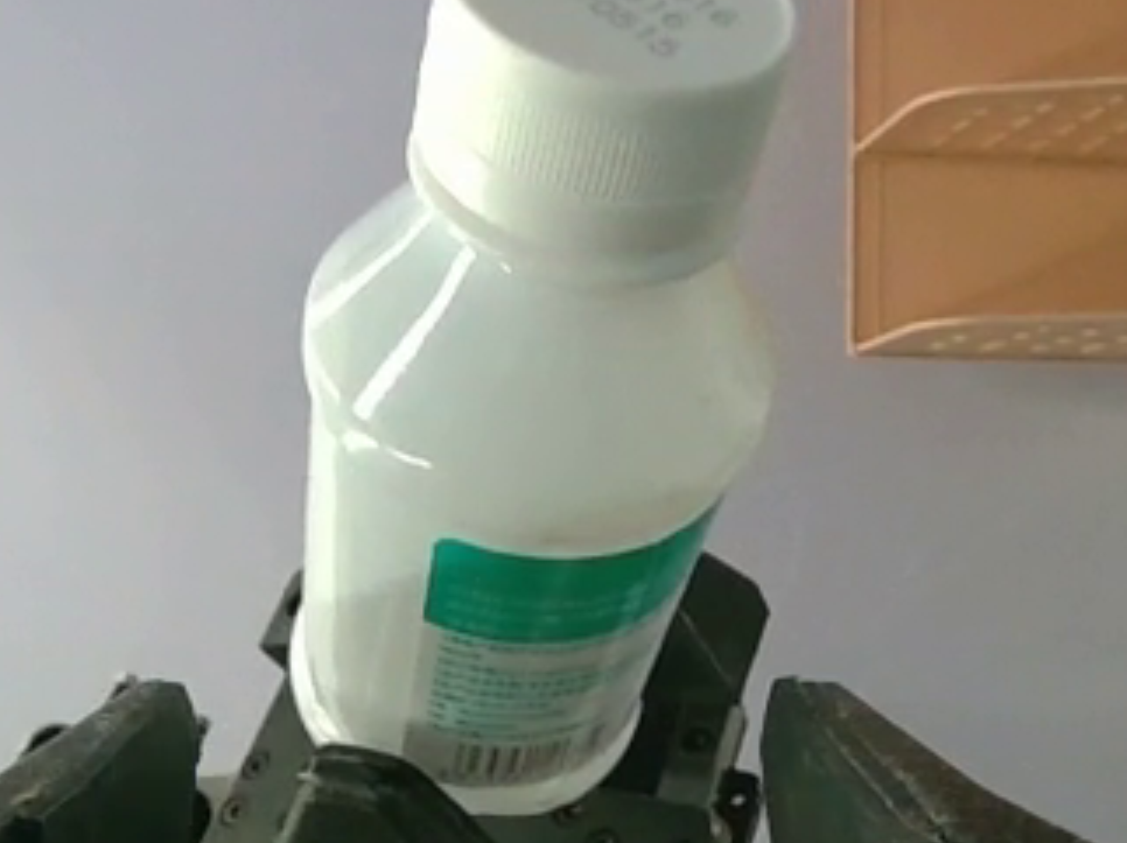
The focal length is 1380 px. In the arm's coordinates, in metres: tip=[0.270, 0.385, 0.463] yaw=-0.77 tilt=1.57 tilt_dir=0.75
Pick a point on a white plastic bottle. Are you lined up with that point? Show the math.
White plastic bottle: pixel (540, 372)
Spot straight below the gripper: (479, 707)
Error right in the image ~ 0.045 m
Error up in the image ~ 0.004 m
Image right, in the arm's axes = (cos(yaw), sin(yaw)) = (cos(-0.77), sin(-0.77)) = (0.718, -0.696)
Image up, in the arm's axes = (-sin(yaw), cos(yaw)) = (0.696, 0.718)
Move = error right * image right + error up * image up = 0.045 * (0.718, -0.696) + 0.004 * (0.696, 0.718) = (0.035, -0.028) m
New position = tip + move = (0.270, 0.385) + (0.035, -0.028) = (0.305, 0.357) m
Distance to move = sqrt(0.035**2 + (-0.028)**2) = 0.045 m
Lined up (within 0.02 m)? 0.045 >= 0.02, so no
